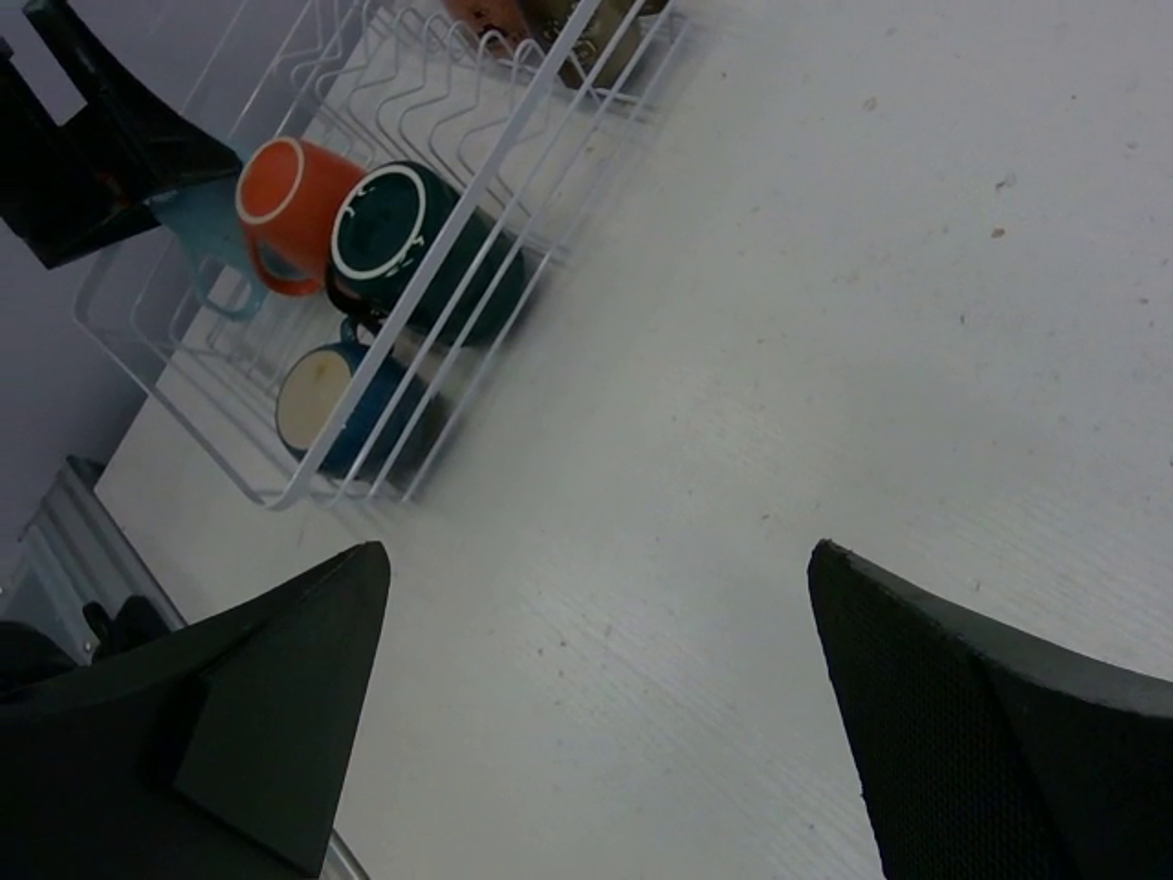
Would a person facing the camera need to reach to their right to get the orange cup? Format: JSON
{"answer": "yes"}
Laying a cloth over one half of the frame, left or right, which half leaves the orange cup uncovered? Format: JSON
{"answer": "right"}
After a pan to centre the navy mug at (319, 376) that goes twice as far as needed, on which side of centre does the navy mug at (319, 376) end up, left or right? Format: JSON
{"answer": "right"}
